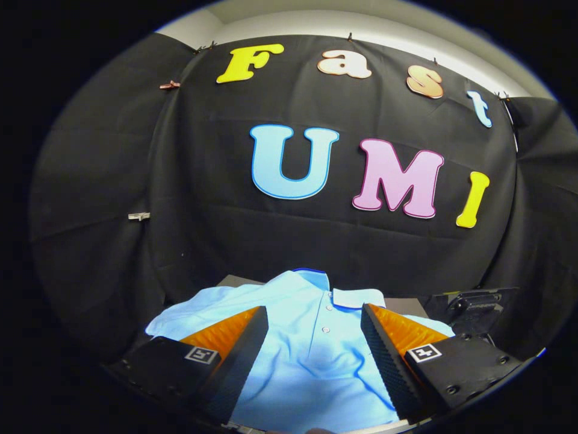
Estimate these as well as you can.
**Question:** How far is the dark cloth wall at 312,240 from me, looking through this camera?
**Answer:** About 0.748 metres

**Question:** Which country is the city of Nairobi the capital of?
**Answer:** Nairobi is the capital of Kenya.

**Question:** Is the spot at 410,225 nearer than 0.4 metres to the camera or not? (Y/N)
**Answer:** N

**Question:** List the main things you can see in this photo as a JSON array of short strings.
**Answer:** ["cut-out letters", "black cloth backdrop", "clips", "folded garment", "gripper fingers", "square black-and-white markers"]

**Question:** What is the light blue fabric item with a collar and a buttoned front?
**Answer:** A polo shirt

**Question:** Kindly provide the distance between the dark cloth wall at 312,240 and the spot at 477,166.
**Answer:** About 0.936 metres

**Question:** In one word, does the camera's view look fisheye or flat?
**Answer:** Fisheye

